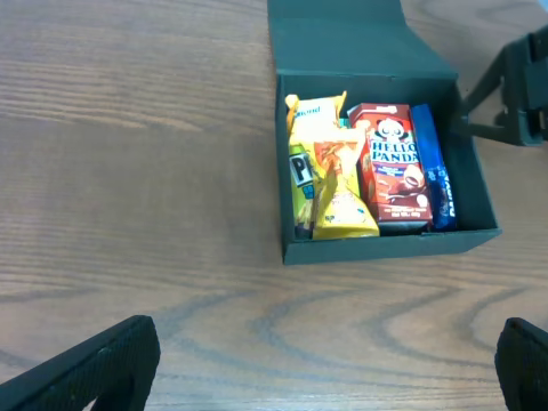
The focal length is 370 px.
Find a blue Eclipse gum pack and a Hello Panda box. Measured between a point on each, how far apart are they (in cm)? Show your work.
Blue Eclipse gum pack: pixel (421, 119), depth: about 42.0 cm
Hello Panda box: pixel (394, 190), depth: about 37.8 cm
Offset in the image plane: about 9.1 cm
Depth offset = 42.0 - 37.8 = 4.2 cm
Distance = sqrt(offset in the image plane^2 + depth offset^2) = sqrt(9.1^2 + 4.2^2) = 10.0 cm
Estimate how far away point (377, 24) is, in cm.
52.9
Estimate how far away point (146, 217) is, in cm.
38.0
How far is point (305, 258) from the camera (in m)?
0.365
